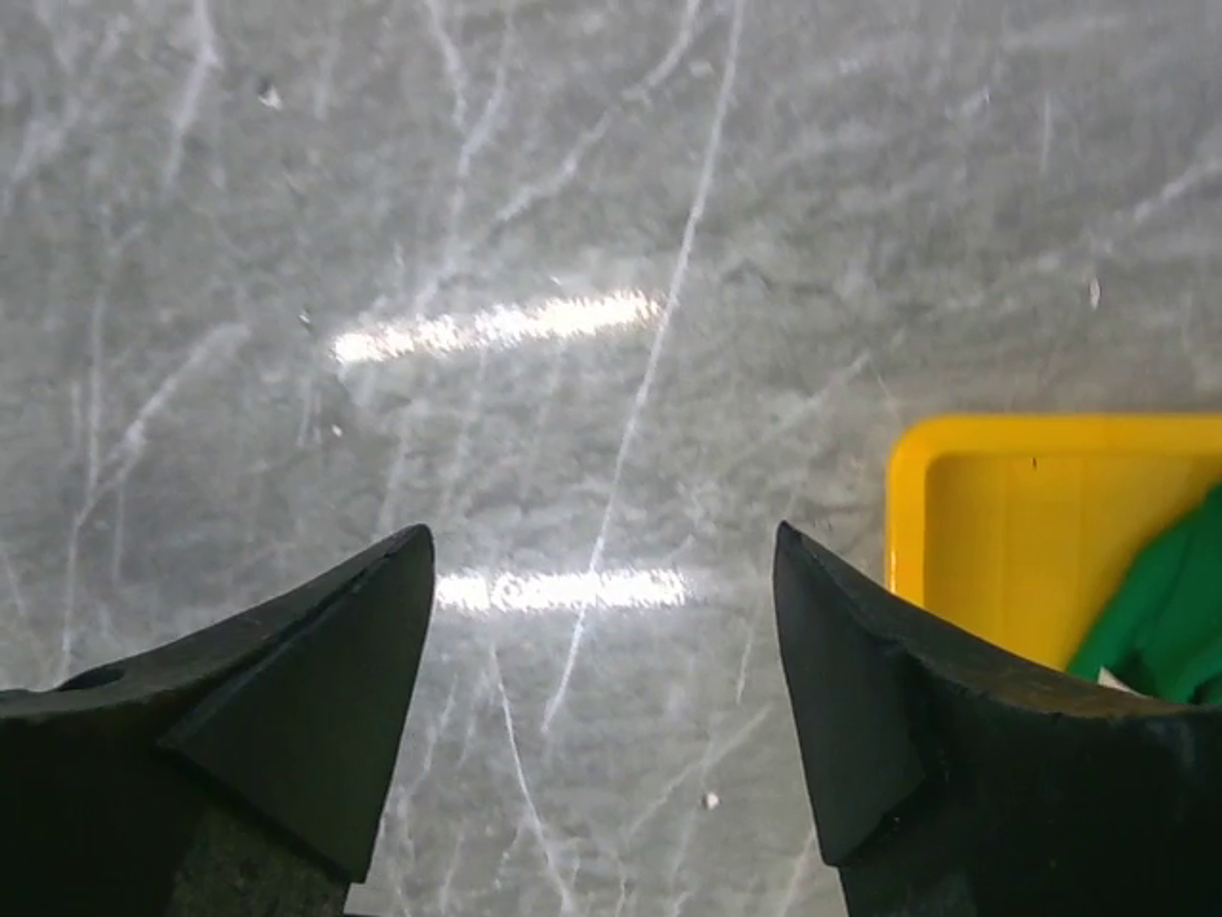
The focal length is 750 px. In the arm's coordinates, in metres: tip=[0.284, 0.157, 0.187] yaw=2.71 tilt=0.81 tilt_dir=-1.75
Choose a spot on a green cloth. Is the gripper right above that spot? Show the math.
Green cloth: at (1156, 635)
Going straight down, the gripper lands at: (724, 459)
Error right in the picture ≈ 0.160 m
Error up in the picture ≈ -0.058 m
Picture right, in the arm's axes = (cos(yaw), sin(yaw)) = (cos(2.71), sin(2.71)) = (-0.908, 0.418)
Picture up, in the arm's axes = (-sin(yaw), cos(yaw)) = (-0.418, -0.908)
Move = error right × picture right + error up × picture up = 0.160 × (-0.908, 0.418) + (-0.058) × (-0.418, -0.908) = (-0.121, 0.120) m
Goal = tip + move = (0.284, 0.157) + (-0.121, 0.120) = (0.163, 0.277) m
Length of the move = √((-0.121)² + 0.120²) = 0.170 m
Lined up (within 0.02 m)? 0.170 ≥ 0.02, so no
